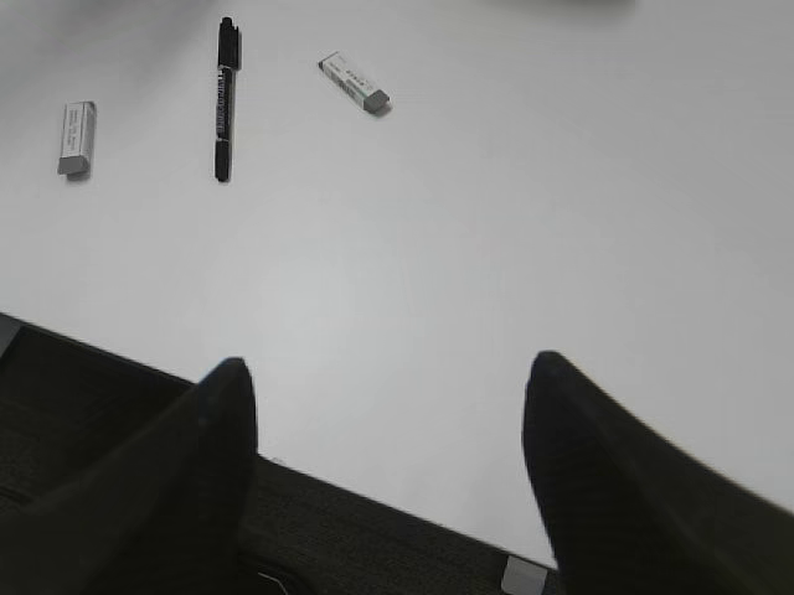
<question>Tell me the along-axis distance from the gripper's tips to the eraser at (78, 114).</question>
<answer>32.0 centimetres from the fingertips.</answer>
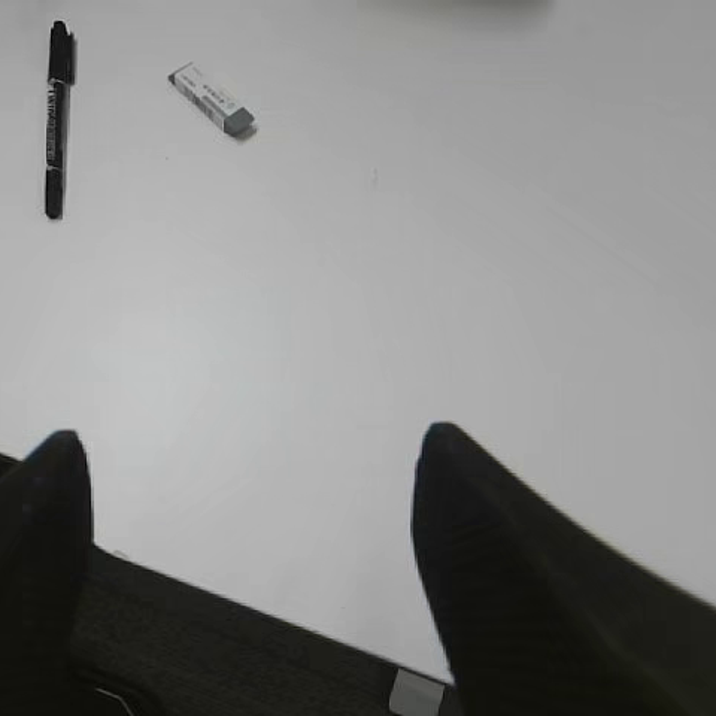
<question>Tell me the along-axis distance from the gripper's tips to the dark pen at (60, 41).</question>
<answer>37.6 centimetres from the fingertips.</answer>
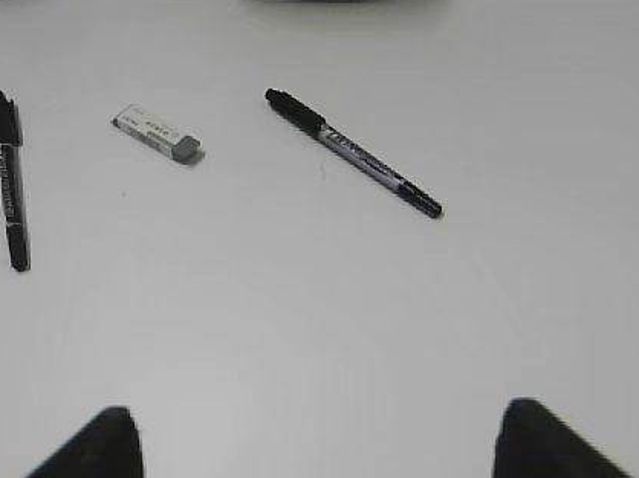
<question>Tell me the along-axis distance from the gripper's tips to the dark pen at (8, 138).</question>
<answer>36.5 centimetres from the fingertips.</answer>
